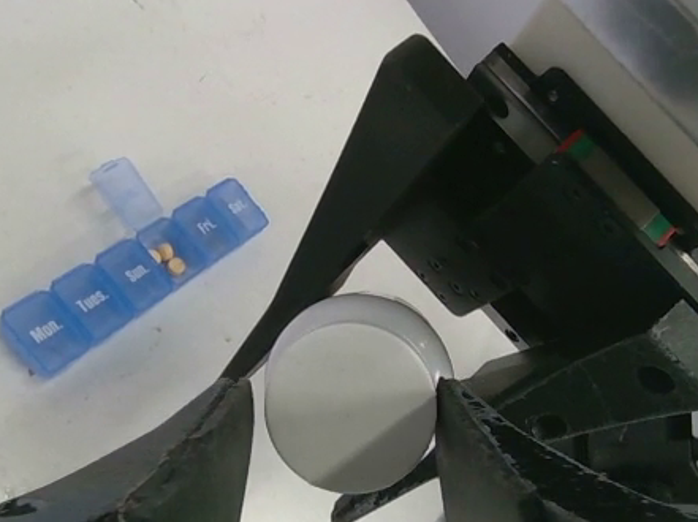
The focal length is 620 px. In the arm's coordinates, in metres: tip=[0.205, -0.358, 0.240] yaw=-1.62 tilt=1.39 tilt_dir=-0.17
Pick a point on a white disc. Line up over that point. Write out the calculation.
White disc: at (356, 366)
Spot straight below the gripper: (341, 391)
Gap right in the picture ≈ -0.004 m
Gap up in the picture ≈ 0.001 m
Picture right, in the arm's axes = (cos(yaw), sin(yaw)) = (cos(-1.62), sin(-1.62)) = (-0.049, -0.999)
Picture up, in the arm's axes = (-sin(yaw), cos(yaw)) = (0.999, -0.049)
Move = gap right × picture right + gap up × picture up = -0.004 × (-0.049, -0.999) + 0.001 × (0.999, -0.049) = (0.001, 0.004) m
Goal = tip + move = (0.205, -0.358) + (0.001, 0.004) = (0.206, -0.354) m
Length of the move = √(0.001² + 0.004²) = 0.004 m
Lined up before the move (within 0.02 m)? 0.004 < 0.02, so yes
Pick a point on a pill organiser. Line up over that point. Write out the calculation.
Pill organiser: at (95, 298)
Spot straight below the gripper: (341, 391)
Gap right in the picture ≈ -0.030 m
Gap up in the picture ≈ 0.103 m
Picture right, in the arm's axes = (cos(yaw), sin(yaw)) = (cos(-1.62), sin(-1.62)) = (-0.049, -0.999)
Picture up, in the arm's axes = (-sin(yaw), cos(yaw)) = (0.999, -0.049)
Move = gap right × picture right + gap up × picture up = -0.030 × (-0.049, -0.999) + 0.103 × (0.999, -0.049) = (0.104, 0.025) m
Goal = tip + move = (0.205, -0.358) + (0.104, 0.025) = (0.309, -0.333) m
Length of the move = √(0.104² + 0.025²) = 0.107 m
Lined up before the move (within 0.02 m)? 0.107 ≥ 0.02, so no
